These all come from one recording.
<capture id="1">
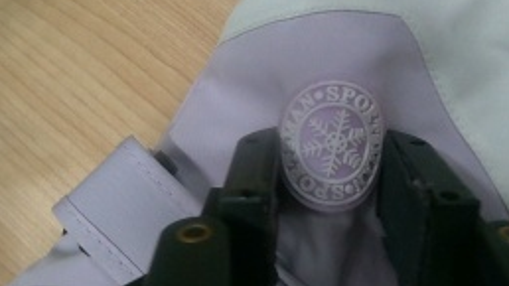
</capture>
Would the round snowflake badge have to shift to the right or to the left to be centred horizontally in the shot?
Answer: left
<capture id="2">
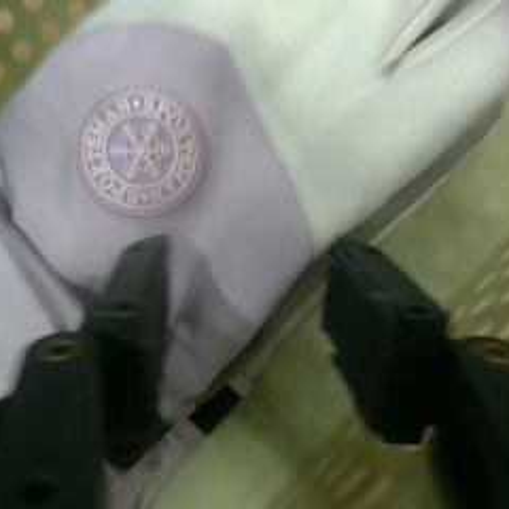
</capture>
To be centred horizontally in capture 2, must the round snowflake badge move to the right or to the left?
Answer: right
